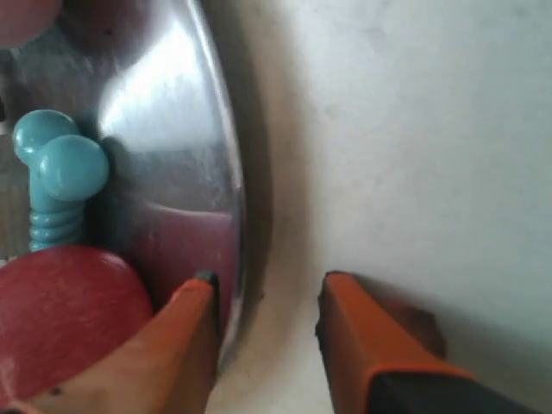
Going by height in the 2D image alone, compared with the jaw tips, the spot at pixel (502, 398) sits lower.
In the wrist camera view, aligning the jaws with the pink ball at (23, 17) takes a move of 110 mm to the left and 77 mm up.
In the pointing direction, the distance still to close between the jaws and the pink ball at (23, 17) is 105 mm.
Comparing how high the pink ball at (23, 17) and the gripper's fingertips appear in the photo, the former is higher.
